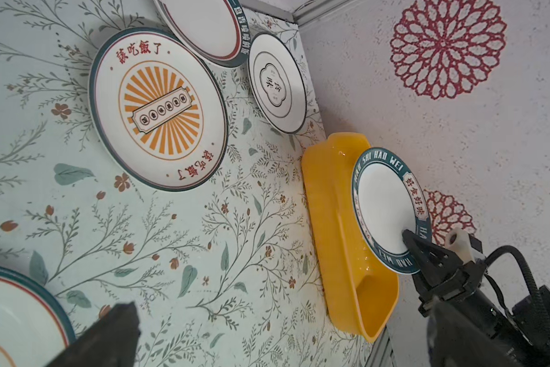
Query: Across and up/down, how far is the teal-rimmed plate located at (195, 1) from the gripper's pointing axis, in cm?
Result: 11.9 to the left, then 6.0 up
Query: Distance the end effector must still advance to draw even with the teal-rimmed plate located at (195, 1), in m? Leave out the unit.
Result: 0.429
